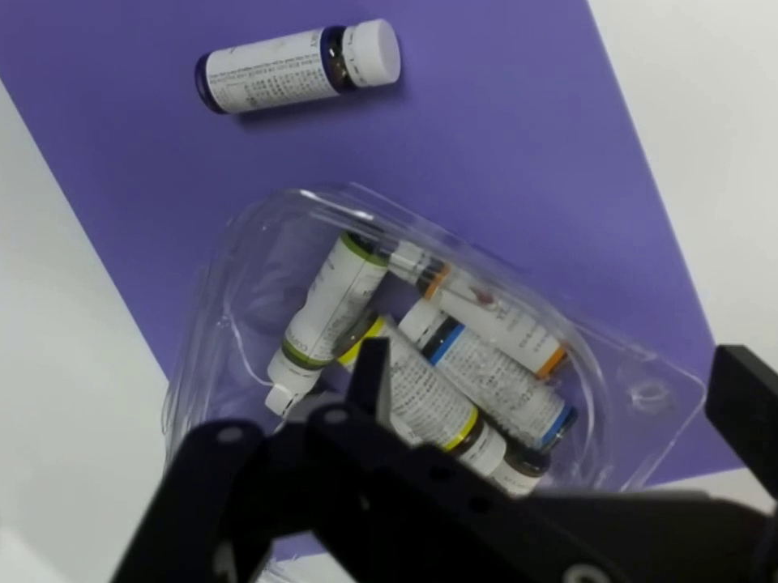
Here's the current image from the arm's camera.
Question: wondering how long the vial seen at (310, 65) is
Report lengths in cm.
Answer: Roughly 8.2 cm at its longest.

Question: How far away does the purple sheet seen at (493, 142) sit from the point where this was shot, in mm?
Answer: 230 mm.

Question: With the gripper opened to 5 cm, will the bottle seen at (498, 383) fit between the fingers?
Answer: yes

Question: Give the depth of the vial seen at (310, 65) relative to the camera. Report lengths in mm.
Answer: Estimated at 216 mm.

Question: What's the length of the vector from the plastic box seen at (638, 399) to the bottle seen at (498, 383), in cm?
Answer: I get 6.7 cm.

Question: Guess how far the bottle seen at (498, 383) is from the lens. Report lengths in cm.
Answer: About 23.7 cm.

